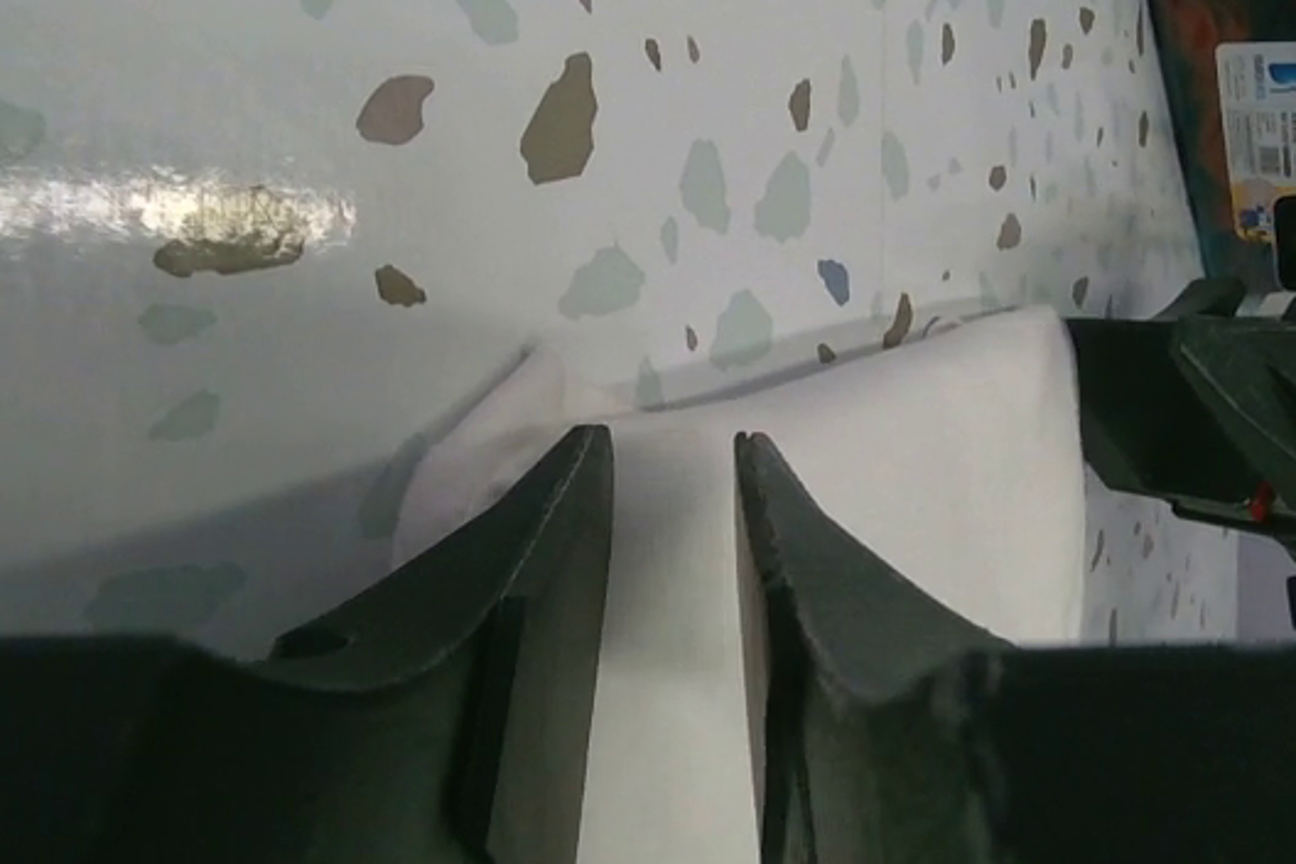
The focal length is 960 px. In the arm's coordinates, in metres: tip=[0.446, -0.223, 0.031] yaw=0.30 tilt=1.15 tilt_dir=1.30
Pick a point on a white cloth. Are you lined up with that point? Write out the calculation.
White cloth: pixel (938, 443)
Spot straight below the gripper: (566, 438)
Error right in the image ≈ 0.108 m
Error up in the image ≈ -0.009 m
Image right, in the arm's axes = (cos(yaw), sin(yaw)) = (cos(0.30), sin(0.30)) = (0.955, 0.296)
Image up, in the arm's axes = (-sin(yaw), cos(yaw)) = (-0.296, 0.955)
Move = error right × image right + error up × image up = 0.108 × (0.955, 0.296) + (-0.009) × (-0.296, 0.955) = (0.106, 0.023) m
New position = tip + move = (0.446, -0.223) + (0.106, 0.023) = (0.552, -0.200) m
Distance to move = √(0.106² + 0.023²) = 0.108 m
Lined up (within 0.02 m)? 0.108 ≥ 0.02, so no
